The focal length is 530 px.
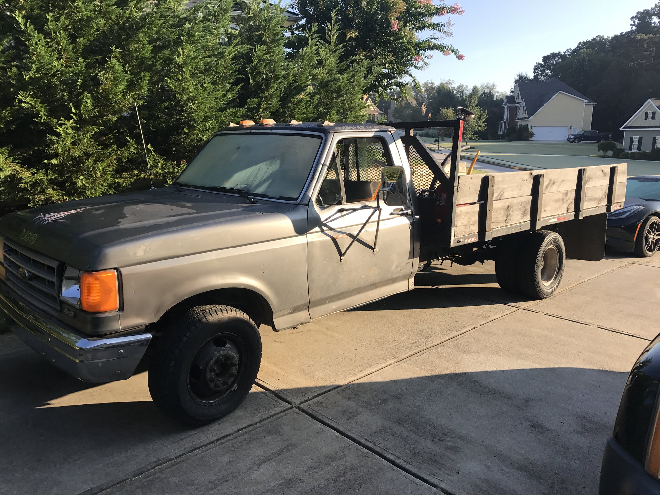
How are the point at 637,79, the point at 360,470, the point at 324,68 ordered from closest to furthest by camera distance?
the point at 360,470 < the point at 324,68 < the point at 637,79

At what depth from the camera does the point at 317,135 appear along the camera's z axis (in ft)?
14.5

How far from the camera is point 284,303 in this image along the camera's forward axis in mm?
3939

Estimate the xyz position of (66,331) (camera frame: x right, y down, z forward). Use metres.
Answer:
(-1.57, 0.50, 3.14)

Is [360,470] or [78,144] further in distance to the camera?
[78,144]

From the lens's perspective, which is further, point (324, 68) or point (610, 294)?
point (324, 68)

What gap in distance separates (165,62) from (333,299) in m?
4.78

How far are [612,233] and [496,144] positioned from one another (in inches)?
1981

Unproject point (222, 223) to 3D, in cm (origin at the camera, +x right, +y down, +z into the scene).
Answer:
(-72, -16, 358)

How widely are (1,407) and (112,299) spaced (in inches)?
61.0

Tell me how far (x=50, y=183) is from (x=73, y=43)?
1755 mm

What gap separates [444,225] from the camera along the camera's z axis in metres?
5.13

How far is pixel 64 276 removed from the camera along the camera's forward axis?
10.4ft

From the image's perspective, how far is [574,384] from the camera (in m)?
4.25

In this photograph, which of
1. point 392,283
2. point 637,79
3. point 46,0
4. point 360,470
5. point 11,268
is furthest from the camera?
point 637,79

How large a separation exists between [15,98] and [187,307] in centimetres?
416

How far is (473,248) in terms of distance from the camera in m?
6.23

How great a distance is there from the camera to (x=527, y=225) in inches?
240

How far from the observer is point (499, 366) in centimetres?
456

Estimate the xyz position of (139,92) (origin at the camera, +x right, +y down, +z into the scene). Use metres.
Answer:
(-2.43, -1.96, 6.73)

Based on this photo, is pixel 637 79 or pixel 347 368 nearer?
pixel 347 368

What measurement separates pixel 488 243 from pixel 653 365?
4.27 meters

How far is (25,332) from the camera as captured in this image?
347 centimetres
